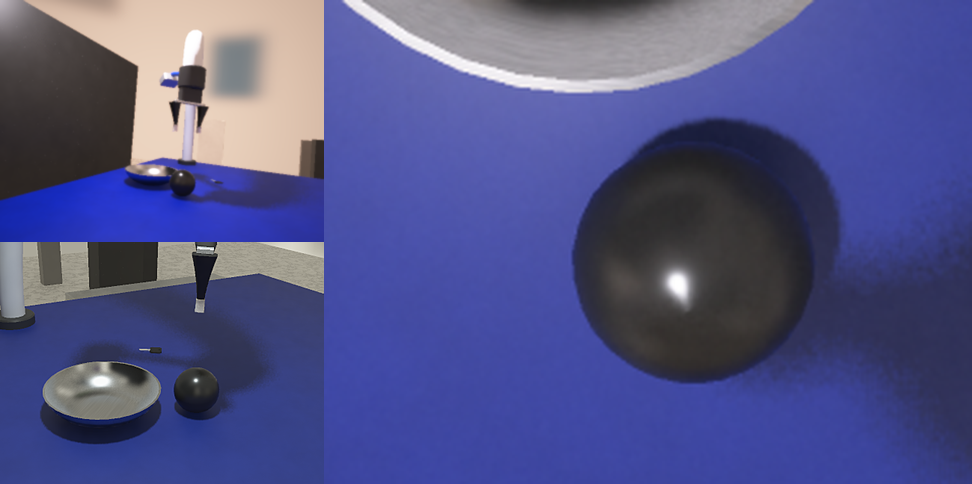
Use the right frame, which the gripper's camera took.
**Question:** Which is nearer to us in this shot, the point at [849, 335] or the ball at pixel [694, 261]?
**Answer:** the ball at pixel [694, 261]

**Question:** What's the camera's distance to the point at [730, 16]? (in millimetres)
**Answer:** about 274 millimetres

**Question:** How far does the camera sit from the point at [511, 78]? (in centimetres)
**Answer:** about 27.4 centimetres

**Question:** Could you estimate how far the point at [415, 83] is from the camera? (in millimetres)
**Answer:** about 318 millimetres

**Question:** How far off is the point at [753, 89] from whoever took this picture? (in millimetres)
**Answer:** about 311 millimetres

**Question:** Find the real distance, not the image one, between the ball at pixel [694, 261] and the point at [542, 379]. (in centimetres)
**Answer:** about 10.8 centimetres

